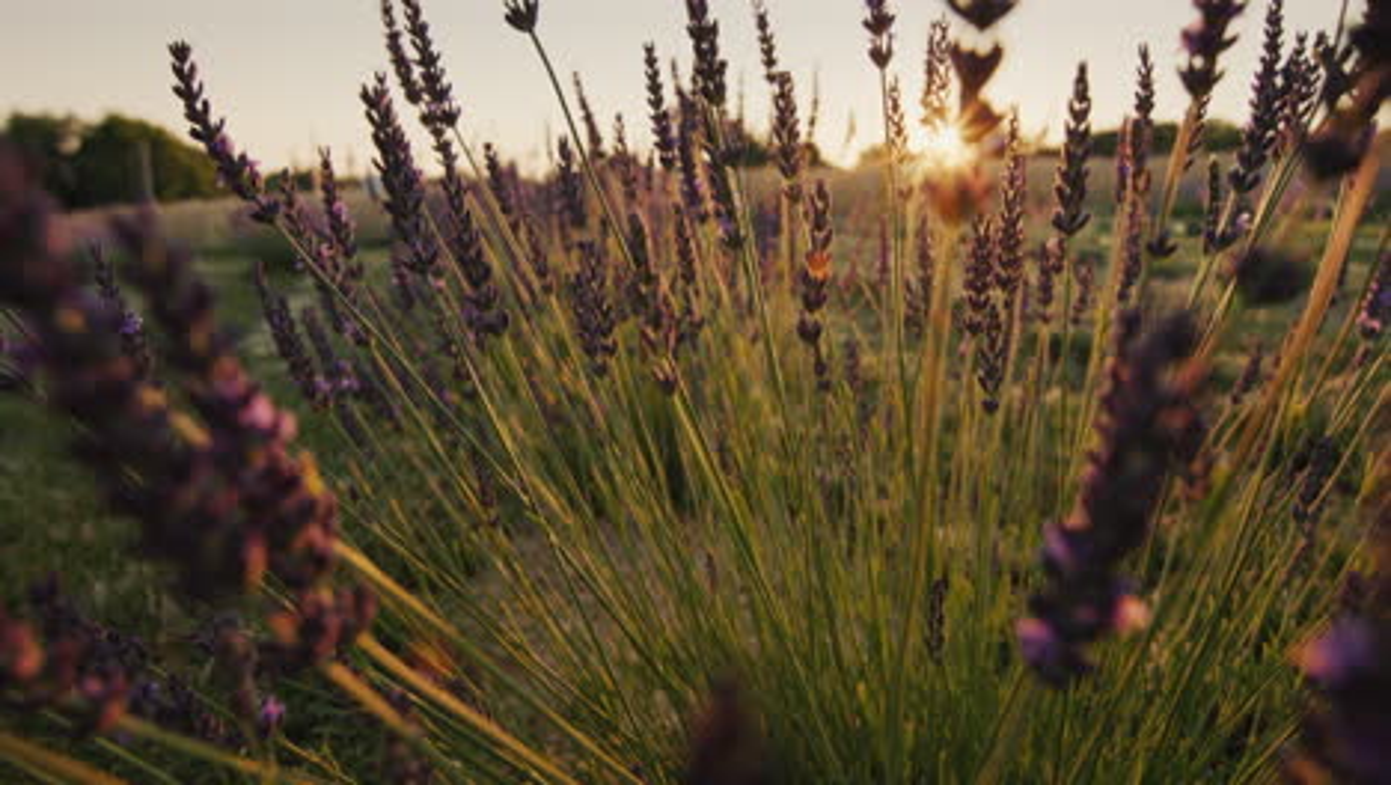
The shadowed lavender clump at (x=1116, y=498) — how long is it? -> It comes to about 6.0 cm.
